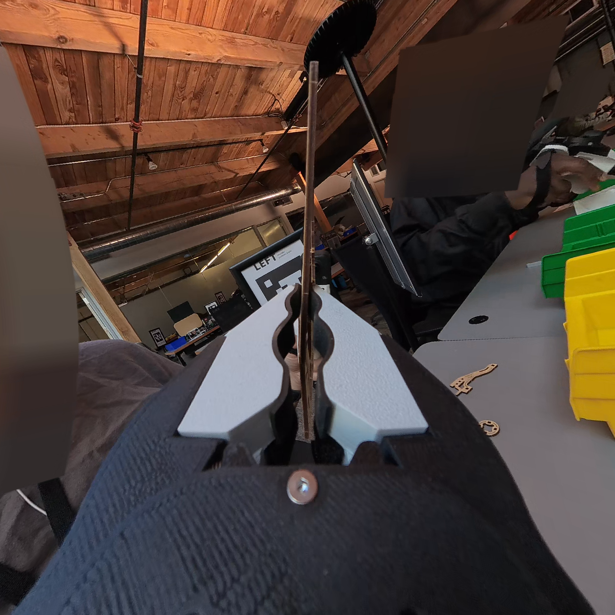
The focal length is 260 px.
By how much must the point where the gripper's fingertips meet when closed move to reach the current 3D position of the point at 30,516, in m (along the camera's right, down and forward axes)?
(-0.274, 0.222, 0.104)

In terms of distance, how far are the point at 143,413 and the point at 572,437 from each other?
1.150ft

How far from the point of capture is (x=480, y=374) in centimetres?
36.6

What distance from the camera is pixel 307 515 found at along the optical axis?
46 mm

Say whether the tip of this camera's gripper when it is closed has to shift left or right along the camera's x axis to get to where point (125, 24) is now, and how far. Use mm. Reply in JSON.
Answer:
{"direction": "left", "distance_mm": 1486}

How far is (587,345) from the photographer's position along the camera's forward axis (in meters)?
0.269

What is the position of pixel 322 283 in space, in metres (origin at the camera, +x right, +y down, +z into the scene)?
(0.023, -0.036, 0.391)

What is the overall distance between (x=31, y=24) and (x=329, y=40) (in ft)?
6.951

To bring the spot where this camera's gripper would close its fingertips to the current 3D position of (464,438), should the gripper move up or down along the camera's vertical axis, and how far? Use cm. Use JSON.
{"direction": "down", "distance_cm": 4.5}

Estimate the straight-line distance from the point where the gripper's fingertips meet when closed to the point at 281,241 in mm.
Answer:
626

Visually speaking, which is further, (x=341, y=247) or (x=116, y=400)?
(x=341, y=247)

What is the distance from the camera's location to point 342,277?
495.6 cm

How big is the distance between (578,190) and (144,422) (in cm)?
79.5

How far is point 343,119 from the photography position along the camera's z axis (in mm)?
4912

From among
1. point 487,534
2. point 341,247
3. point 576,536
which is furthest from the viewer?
point 341,247

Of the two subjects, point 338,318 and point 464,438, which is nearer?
point 464,438

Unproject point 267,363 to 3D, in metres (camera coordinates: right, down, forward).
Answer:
(-0.013, 0.018, 0.083)

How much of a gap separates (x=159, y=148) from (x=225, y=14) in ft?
6.467

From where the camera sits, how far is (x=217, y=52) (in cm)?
257.1

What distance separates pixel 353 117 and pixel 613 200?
216.78 inches

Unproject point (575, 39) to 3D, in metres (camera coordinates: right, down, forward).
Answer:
(4.752, -4.746, 4.576)

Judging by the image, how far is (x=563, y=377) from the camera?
11.88 inches

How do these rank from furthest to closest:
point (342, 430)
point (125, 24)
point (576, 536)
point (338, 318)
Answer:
point (125, 24) → point (576, 536) → point (338, 318) → point (342, 430)

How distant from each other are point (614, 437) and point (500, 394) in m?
0.103

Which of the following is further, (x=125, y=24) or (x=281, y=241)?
(x=125, y=24)

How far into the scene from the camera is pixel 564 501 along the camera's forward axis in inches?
7.96

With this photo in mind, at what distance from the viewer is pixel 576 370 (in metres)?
0.206
